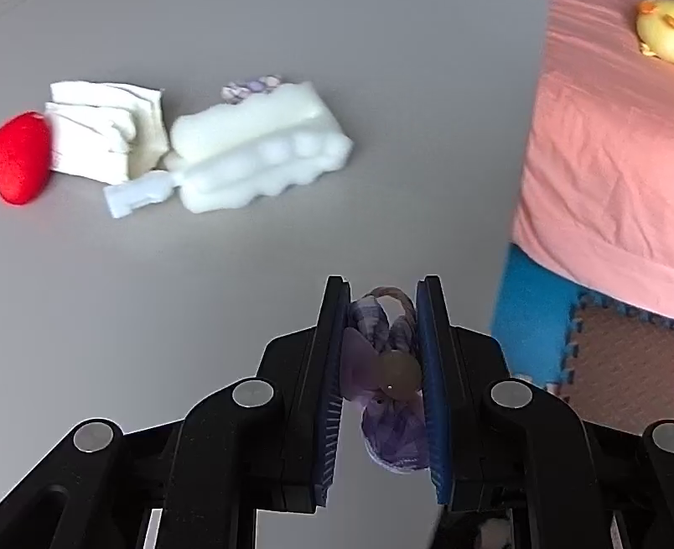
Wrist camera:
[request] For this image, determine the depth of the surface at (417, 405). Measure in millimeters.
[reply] About 108 mm
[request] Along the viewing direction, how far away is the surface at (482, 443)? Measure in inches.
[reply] About 3.0 in
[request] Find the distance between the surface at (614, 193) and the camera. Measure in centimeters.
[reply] About 82.7 cm
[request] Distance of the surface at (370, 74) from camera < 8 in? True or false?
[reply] False
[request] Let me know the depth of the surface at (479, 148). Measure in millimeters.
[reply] About 271 mm
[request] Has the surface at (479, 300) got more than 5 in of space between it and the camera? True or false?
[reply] True
